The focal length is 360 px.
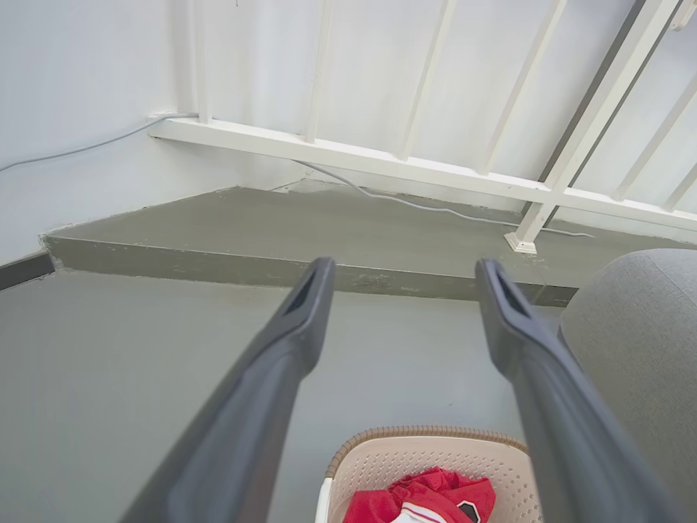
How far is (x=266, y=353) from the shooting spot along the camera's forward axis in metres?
0.079

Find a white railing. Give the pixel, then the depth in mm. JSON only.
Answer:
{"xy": [436, 174], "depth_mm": 737}

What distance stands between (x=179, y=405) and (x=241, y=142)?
1.491 feet

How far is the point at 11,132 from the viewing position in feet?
1.673

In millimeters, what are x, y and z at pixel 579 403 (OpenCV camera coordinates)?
(41, 25, 58)

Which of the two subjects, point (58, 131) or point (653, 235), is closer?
point (58, 131)

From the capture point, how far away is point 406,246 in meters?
0.811

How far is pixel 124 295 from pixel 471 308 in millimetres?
688

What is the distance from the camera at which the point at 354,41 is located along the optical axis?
0.789 m

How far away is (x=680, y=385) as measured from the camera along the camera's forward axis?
0.412 metres

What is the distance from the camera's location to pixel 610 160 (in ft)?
3.006

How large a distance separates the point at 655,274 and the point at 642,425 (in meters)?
0.224

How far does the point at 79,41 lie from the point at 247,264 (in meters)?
0.410

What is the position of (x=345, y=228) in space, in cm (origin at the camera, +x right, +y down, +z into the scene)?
(-0.5, -7.7, 82.1)

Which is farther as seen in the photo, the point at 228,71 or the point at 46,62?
the point at 228,71

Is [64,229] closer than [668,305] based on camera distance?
No

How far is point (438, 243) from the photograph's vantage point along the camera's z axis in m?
0.845

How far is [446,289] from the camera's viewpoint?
2.571 ft
